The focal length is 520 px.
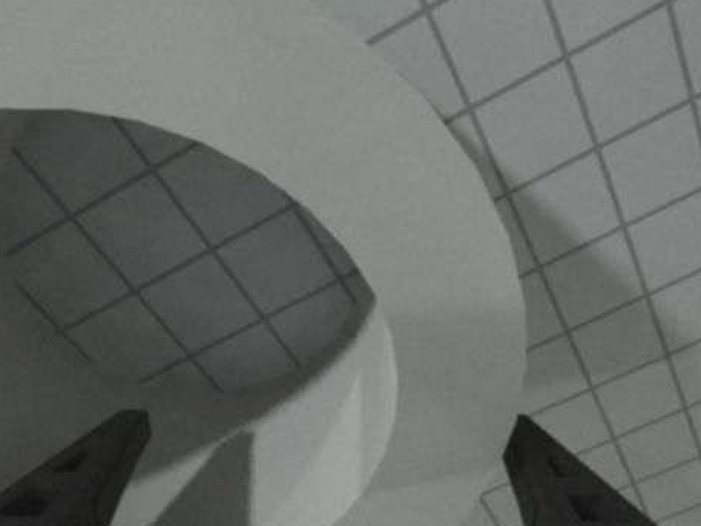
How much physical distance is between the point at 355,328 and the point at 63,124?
0.069 metres

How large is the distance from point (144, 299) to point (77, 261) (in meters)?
0.016

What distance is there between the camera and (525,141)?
10.5cm

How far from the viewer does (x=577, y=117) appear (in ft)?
0.340

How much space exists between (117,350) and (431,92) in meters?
0.090

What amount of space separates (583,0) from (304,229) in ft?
0.225

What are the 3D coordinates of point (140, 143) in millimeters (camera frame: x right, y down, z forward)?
(-41, -23, 102)

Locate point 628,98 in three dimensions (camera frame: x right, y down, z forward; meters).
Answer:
(0.055, -0.032, 0.102)

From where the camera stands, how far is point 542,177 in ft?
0.357

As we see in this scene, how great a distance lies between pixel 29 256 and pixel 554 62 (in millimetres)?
113

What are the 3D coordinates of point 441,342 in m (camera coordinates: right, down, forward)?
(0.012, 0.010, 0.067)

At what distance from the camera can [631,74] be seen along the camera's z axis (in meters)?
0.100

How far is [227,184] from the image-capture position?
0.348ft

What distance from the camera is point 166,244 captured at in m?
0.111

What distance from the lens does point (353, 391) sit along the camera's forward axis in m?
0.099

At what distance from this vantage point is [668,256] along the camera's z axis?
0.389ft

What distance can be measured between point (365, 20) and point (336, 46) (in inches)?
1.91

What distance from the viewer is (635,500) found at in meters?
0.154
